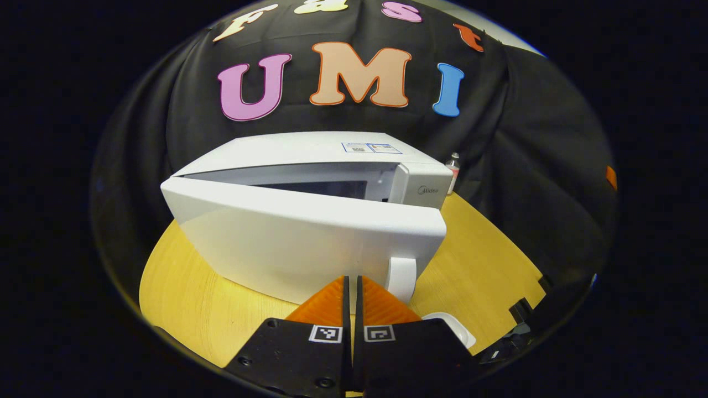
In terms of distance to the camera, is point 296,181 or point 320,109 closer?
point 296,181

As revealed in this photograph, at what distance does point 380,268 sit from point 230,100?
732 millimetres

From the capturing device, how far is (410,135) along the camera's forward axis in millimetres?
608

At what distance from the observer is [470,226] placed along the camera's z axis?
447mm

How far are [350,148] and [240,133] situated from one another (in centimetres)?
52.5

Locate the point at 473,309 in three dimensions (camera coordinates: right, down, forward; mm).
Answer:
(233, 234, 219)

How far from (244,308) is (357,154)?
345 millimetres

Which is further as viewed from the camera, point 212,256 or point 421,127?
point 421,127

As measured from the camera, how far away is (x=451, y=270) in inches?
12.32

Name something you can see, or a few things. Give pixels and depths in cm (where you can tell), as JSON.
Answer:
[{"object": "white dish", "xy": [453, 324]}, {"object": "wooden table", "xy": [487, 260], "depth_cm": 32.6}, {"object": "white microwave", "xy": [310, 221], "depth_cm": 11.8}, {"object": "bottle", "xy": [453, 168]}]

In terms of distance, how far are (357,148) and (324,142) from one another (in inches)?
2.57

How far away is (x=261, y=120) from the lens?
19.53 inches

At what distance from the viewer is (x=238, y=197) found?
0.12m

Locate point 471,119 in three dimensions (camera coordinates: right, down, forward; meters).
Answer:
(0.527, -0.422, 0.571)

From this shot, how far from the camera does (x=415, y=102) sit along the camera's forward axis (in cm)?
52.3

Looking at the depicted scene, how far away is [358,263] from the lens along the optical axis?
0.14m

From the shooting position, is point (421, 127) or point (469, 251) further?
point (421, 127)

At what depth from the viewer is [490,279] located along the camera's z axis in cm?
27.3
